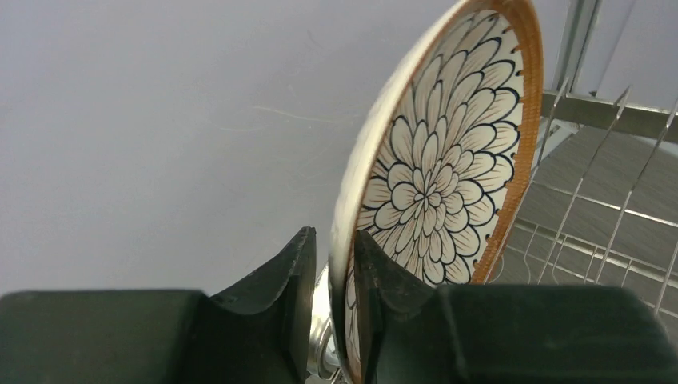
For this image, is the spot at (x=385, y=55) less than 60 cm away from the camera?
Yes
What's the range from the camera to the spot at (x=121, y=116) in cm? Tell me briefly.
It's about 24.5 cm away.
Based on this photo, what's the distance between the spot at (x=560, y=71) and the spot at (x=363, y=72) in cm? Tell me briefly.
It's about 43.6 cm.
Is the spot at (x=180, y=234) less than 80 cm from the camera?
Yes
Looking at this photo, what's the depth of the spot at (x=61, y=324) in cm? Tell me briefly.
3.2 cm or so.
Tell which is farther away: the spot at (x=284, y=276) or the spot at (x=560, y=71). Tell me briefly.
That's the spot at (x=560, y=71).
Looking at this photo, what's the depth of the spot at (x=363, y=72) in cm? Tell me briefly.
I'd estimate 35.2 cm.
